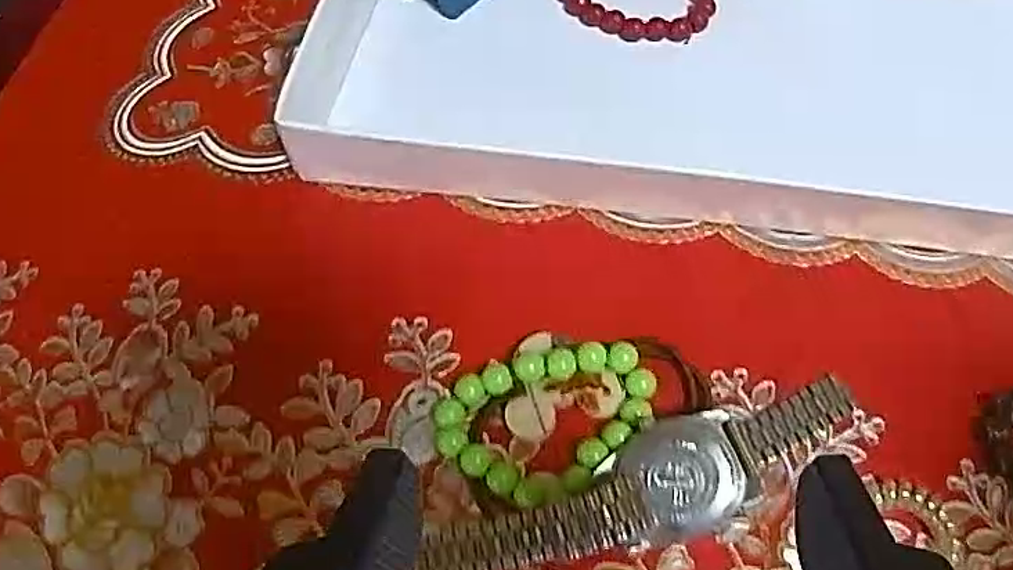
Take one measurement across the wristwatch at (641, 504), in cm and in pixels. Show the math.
Physical size ≈ 3.0 cm
Edges: (626, 443), (652, 545)
Apparent size = √((652 - 626)² + (545 - 443)²) = 105 px
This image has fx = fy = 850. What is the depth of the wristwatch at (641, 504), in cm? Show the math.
Depth = focal length × physical size / apparent size = 850 × 3.0 / 105 = 24.3 cm
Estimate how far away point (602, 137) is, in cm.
31.3
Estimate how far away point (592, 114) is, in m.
0.319
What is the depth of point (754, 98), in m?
0.327
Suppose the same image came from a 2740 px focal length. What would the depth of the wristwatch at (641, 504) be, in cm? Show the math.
Depth = focal length × physical size / apparent size = 2740 × 3.0 / 105 = 78.3 cm
